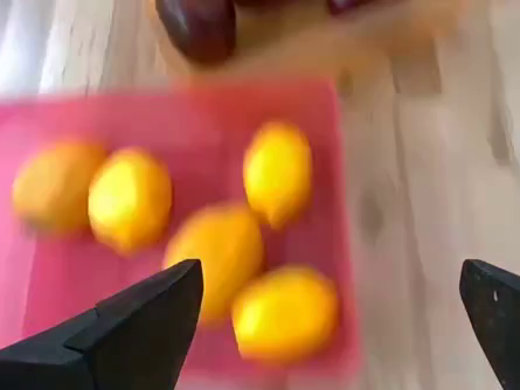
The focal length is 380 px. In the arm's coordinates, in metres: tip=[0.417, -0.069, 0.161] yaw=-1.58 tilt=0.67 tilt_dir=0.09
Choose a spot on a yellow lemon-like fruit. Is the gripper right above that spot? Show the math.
Yellow lemon-like fruit: at (131, 186)
Where the gripper would land: (335, 311)
Offset right in the picture ≈ -0.135 m
Offset up in the picture ≈ 0.082 m
Picture right, in the arm's axes = (cos(yaw), sin(yaw)) = (cos(-1.58), sin(-1.58)) = (-0.009, -1.000)
Picture up, in the arm's axes = (-sin(yaw), cos(yaw)) = (1.000, -0.009)
Move = offset right * picture right + offset up * picture up = -0.135 * (-0.009, -1.000) + 0.082 * (1.000, -0.009) = (0.083, 0.134) m
Target = tip + move = (0.417, -0.069) + (0.083, 0.134) = (0.500, 0.065) m
Length of the move = sqrt(0.083^2 + 0.134^2) = 0.158 m
Lined up (within 0.02 m)? 0.158 >= 0.02, so no
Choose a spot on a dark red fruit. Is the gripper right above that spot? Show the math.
Dark red fruit: at (199, 21)
Where the gripper would land: (335, 311)
Offset right in the picture ≈ -0.094 m
Offset up in the picture ≈ 0.205 m
Picture right, in the arm's axes = (cos(yaw), sin(yaw)) = (cos(-1.58), sin(-1.58)) = (-0.009, -1.000)
Picture up, in the arm's axes = (-sin(yaw), cos(yaw)) = (1.000, -0.009)
Move = offset right * picture right + offset up * picture up = -0.094 * (-0.009, -1.000) + 0.205 * (1.000, -0.009) = (0.206, 0.092) m
Target = tip + move = (0.417, -0.069) + (0.206, 0.092) = (0.623, 0.023) m
Length of the move = sqrt(0.206^2 + 0.092^2) = 0.226 m
Lined up (within 0.02 m)? 0.226 >= 0.02, so no
